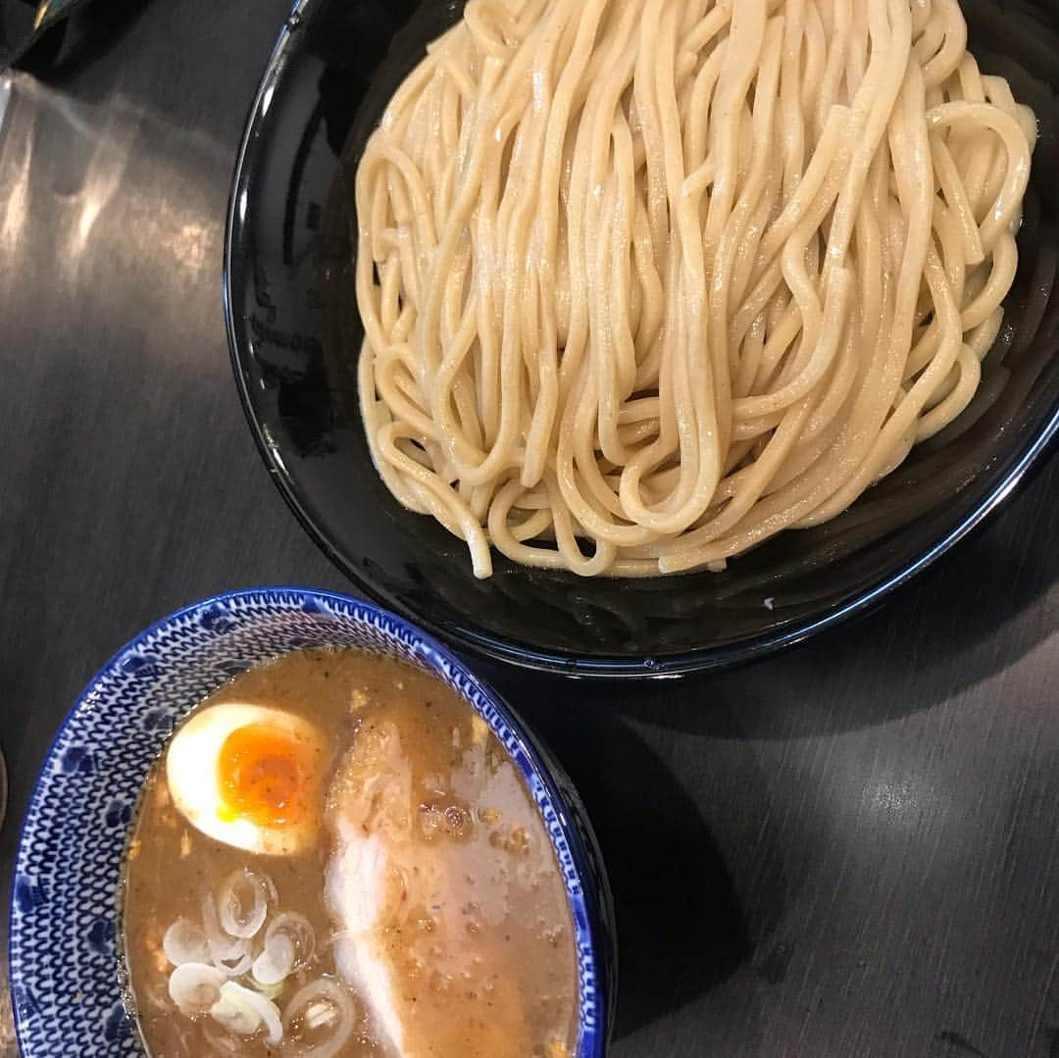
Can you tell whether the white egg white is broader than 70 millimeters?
No.
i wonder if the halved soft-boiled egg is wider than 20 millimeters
Yes.
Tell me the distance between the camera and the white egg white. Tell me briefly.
The white egg white sits about 423 millimeters away.
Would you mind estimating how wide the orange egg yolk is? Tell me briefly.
The orange egg yolk: about 30 millimeters.
